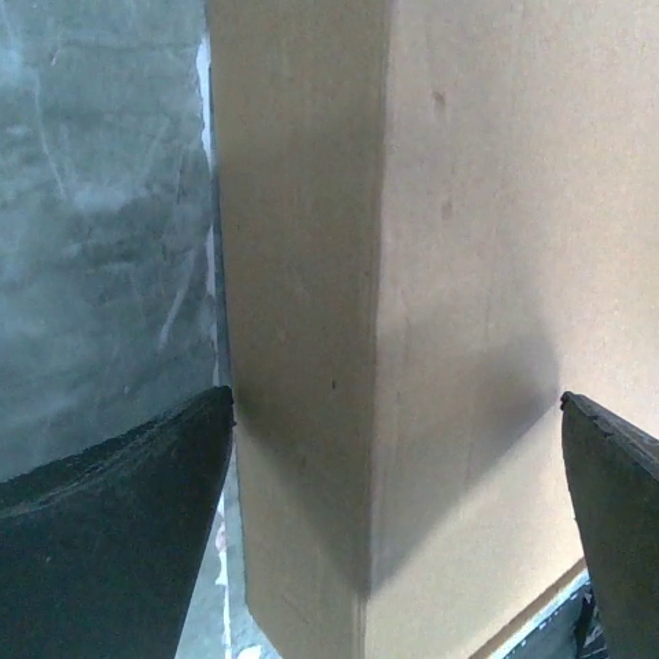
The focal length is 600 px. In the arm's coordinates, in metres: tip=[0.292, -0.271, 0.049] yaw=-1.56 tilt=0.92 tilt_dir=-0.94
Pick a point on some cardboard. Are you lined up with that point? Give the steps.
Cardboard: pixel (492, 154)
Spot straight below the gripper: (395, 402)
Offset right in the picture ≈ 0.000 m
Offset up in the picture ≈ 0.063 m
Picture right, in the arm's axes = (cos(yaw), sin(yaw)) = (cos(-1.56), sin(-1.56)) = (0.011, -1.000)
Picture up, in the arm's axes = (-sin(yaw), cos(yaw)) = (1.000, 0.011)
Move = offset right × picture right + offset up × picture up = 0.000 × (0.011, -1.000) + 0.063 × (1.000, 0.011) = (0.063, 0.001) m
Target = tip + move = (0.292, -0.271) + (0.063, 0.001) = (0.355, -0.270) m
Length of the move = √(0.063² + 0.001²) = 0.063 m
Lined up (within 0.02 m)? 0.063 ≥ 0.02, so no
